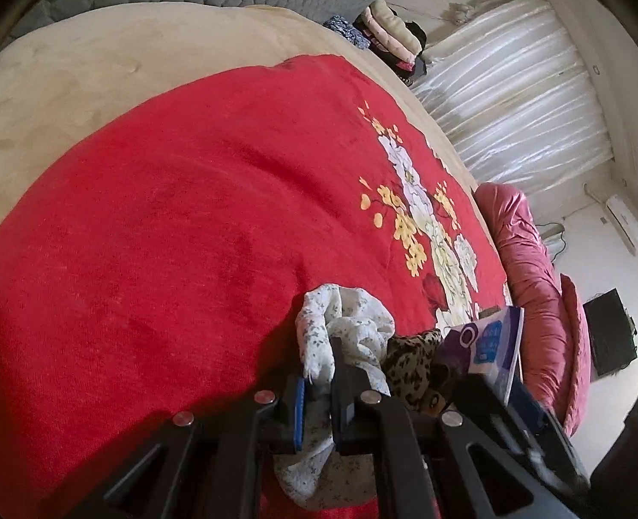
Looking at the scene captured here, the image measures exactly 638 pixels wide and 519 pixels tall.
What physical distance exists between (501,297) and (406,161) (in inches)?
20.33

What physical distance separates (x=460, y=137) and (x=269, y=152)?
2.94 m

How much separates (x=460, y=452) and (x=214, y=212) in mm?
126

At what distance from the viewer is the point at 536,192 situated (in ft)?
7.82

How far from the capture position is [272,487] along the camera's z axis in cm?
7.6

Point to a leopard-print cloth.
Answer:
(411,360)

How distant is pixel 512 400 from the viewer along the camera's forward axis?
0.229 feet

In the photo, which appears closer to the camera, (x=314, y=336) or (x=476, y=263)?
(x=314, y=336)

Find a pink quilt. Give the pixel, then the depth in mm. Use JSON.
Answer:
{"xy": [536, 278], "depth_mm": 829}

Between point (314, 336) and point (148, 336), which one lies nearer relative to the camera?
point (148, 336)

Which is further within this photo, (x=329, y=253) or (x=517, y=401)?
(x=329, y=253)

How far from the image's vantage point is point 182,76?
0.14 meters

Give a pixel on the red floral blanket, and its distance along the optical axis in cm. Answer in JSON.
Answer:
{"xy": [172, 235], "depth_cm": 9.0}

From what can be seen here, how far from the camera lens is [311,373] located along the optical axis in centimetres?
8.8

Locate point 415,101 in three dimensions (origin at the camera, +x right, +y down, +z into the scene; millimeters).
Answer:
(521, -867, 1175)

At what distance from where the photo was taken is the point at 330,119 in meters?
0.24

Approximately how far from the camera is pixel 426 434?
0.198 ft

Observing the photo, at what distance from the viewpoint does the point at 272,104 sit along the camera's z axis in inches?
6.94

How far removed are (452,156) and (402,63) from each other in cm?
78.6

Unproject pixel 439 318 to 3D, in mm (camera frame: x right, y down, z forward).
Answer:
(123, 59, 244)
